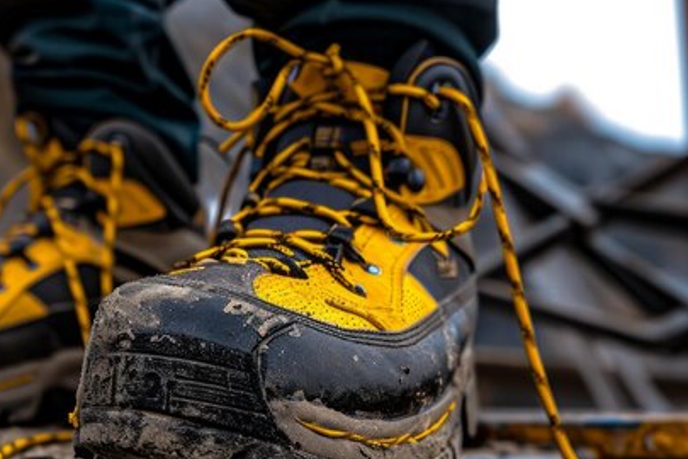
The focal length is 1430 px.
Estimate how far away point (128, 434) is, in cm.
46.0
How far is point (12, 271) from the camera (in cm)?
70.8
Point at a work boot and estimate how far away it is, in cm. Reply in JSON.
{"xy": [310, 298], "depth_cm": 49.1}
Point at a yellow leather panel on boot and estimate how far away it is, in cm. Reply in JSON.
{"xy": [347, 305], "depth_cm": 49.9}
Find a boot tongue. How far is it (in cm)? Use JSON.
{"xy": [321, 143], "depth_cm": 58.0}
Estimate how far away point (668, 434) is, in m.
0.682
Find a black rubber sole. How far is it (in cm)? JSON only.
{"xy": [255, 458], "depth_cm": 45.6}
